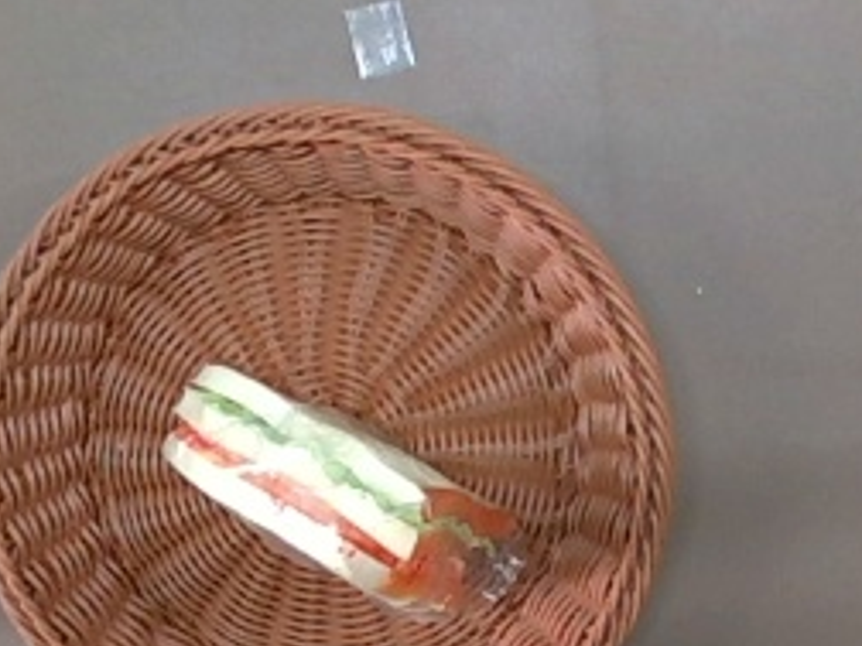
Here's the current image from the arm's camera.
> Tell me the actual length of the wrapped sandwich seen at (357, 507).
15.8 cm or so.
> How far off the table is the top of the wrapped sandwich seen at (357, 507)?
Its top is 11.8 cm up.
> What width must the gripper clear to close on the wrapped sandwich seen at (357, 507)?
5.4 cm
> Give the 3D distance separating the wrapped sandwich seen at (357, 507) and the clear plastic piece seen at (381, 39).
Approximately 21.3 cm.
